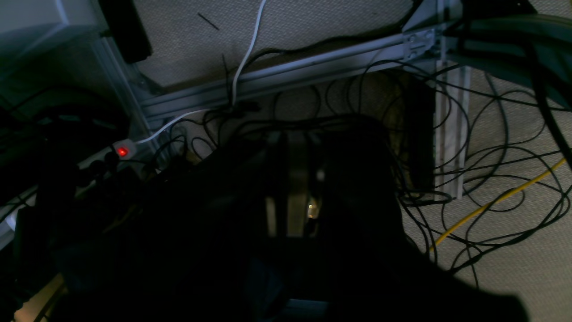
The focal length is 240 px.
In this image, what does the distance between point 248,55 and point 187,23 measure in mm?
154

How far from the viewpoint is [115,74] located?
57.1 cm

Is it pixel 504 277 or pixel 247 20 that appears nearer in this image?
pixel 247 20

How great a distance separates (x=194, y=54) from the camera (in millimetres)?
560

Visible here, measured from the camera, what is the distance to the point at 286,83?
20.70 inches

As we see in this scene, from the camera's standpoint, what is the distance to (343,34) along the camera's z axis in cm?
46.3

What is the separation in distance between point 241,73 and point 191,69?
132 mm

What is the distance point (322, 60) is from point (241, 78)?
0.608 ft

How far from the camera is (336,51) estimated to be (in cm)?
47.2

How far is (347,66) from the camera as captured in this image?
18.82 inches

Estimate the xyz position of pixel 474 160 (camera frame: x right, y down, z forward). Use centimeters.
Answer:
(42.9, -0.6, 56.4)

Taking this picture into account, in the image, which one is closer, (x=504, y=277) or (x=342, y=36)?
(x=342, y=36)

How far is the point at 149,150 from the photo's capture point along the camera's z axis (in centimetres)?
65.3

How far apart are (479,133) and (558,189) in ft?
0.771

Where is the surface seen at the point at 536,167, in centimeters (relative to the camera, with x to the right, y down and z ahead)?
(54.9, 0.8, 53.3)

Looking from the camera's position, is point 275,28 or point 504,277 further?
point 504,277

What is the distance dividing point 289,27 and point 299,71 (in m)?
0.084

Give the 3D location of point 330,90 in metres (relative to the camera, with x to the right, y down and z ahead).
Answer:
(0.089, -0.163, 0.541)

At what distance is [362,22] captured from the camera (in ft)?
1.450

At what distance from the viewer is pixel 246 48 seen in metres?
0.521

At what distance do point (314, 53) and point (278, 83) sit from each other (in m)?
0.098
